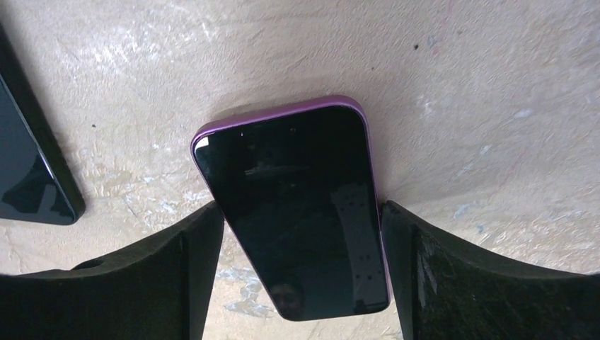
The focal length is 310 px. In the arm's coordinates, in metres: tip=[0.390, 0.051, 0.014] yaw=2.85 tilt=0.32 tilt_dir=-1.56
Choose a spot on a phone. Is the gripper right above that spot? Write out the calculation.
Phone: pixel (281, 157)
Where the gripper would land: (302, 206)
Error right in the picture ~ -0.008 m
Error up in the picture ~ 0.032 m
Picture right, in the arm's axes = (cos(yaw), sin(yaw)) = (cos(2.85), sin(2.85)) = (-0.958, 0.287)
Picture up, in the arm's axes = (-sin(yaw), cos(yaw)) = (-0.287, -0.958)
Move = error right * picture right + error up * picture up = -0.008 * (-0.958, 0.287) + 0.032 * (-0.287, -0.958) = (-0.002, -0.033) m
Goal = tip + move = (0.390, 0.051) + (-0.002, -0.033) = (0.388, 0.018) m
Distance to move = sqrt((-0.002)**2 + (-0.033)**2) = 0.033 m
Lined up (within 0.02 m)? 0.033 >= 0.02, so no
